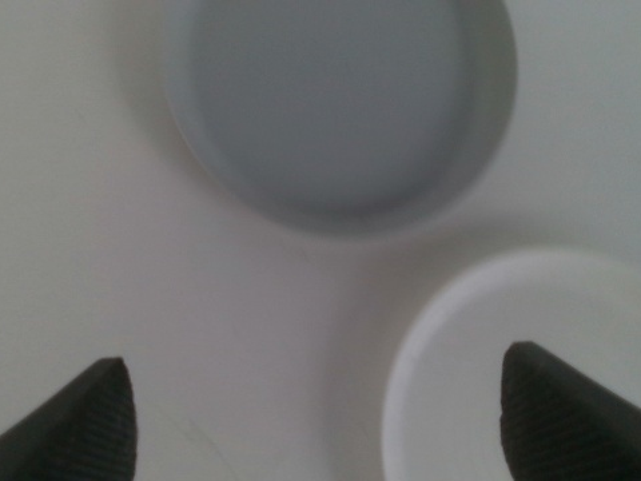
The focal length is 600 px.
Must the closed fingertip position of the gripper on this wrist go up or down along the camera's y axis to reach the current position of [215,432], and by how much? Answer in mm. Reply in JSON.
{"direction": "down", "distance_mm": 60}

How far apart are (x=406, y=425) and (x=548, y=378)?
0.208 m

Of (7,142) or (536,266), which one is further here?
(536,266)

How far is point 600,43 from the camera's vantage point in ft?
1.236

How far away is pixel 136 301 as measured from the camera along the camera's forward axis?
292 mm

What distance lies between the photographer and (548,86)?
1.204 feet

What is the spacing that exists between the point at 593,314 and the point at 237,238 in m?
0.195

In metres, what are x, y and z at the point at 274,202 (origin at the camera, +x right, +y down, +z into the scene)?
(-0.024, -0.020, 0.311)

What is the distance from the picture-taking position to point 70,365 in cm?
28.2

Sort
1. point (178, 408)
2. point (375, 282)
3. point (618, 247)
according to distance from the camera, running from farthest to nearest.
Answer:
point (618, 247), point (375, 282), point (178, 408)

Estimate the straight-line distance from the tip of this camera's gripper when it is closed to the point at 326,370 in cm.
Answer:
18.4

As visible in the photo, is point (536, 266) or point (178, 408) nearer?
point (178, 408)

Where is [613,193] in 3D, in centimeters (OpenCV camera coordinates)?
(16.9, -2.7, 35.6)

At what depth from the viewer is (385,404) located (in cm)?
29.4

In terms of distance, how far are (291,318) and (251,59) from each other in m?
0.141

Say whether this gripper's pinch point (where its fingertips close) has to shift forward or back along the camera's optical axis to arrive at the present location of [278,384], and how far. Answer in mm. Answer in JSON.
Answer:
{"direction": "forward", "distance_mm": 176}

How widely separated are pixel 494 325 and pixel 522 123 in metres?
0.124

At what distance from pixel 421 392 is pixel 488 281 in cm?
6.8

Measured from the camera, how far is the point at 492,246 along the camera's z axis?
337 mm

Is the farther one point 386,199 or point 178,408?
point 386,199

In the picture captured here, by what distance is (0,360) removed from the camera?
0.277 metres

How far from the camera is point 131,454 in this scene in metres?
0.113

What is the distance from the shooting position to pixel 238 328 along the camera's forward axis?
29.7 centimetres

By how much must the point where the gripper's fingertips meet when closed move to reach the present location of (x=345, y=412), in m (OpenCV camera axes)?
(0.011, 0.053, 0.179)

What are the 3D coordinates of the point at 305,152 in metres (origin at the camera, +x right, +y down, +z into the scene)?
(-0.008, -0.047, 0.322)

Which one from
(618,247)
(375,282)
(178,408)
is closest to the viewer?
(178,408)

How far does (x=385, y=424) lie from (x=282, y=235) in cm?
10.5
